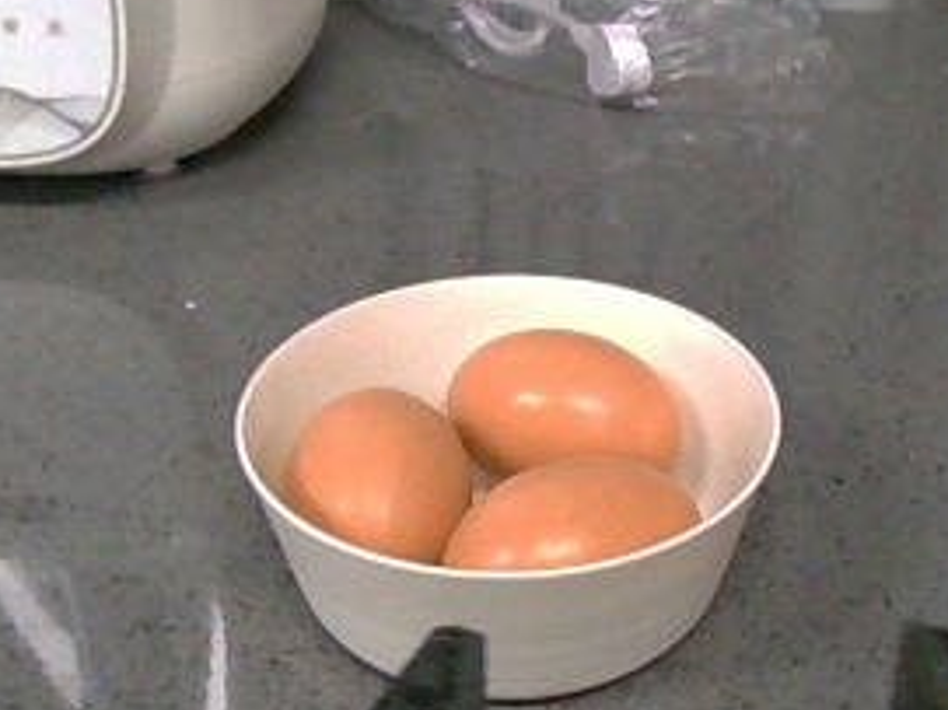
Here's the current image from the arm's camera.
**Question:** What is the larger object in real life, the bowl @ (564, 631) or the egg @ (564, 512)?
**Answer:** The bowl

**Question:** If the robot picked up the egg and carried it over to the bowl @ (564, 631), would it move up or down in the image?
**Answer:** Down

